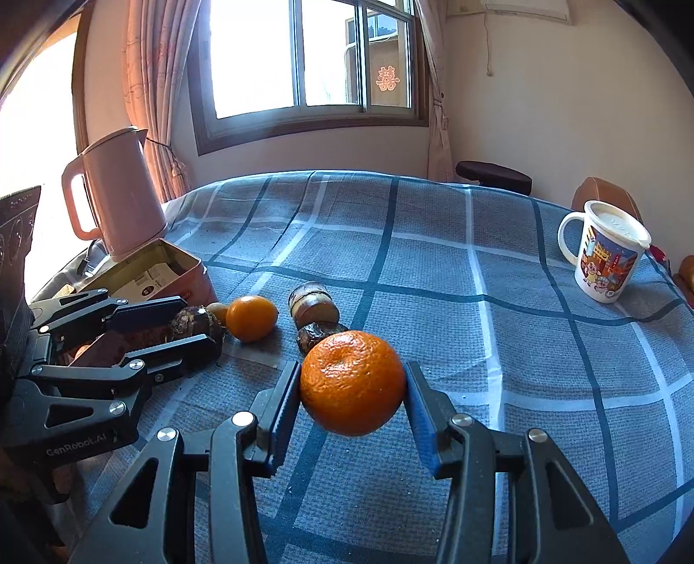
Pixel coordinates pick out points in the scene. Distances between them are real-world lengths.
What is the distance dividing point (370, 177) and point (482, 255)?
193 mm

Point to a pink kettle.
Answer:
(117, 191)

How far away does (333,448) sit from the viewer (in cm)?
13.4

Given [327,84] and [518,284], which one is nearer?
[518,284]

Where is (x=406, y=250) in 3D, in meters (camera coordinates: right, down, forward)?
(0.065, -0.055, 0.299)

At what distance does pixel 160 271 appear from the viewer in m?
0.287

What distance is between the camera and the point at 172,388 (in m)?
0.159

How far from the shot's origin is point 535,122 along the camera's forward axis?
4.599 feet

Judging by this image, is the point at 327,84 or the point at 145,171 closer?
the point at 145,171

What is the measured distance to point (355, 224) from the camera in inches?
13.19

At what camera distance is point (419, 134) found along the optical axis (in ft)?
6.091

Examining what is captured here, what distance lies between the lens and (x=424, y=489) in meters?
0.111

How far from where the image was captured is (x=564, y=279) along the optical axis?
0.818 ft

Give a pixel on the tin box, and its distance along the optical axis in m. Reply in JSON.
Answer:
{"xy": [161, 273], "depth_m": 0.284}

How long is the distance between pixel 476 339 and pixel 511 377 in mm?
42

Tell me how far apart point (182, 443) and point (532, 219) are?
40.7cm

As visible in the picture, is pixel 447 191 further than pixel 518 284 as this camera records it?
Yes

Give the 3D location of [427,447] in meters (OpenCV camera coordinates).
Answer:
(0.025, 0.047, 0.073)

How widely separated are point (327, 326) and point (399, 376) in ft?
0.284
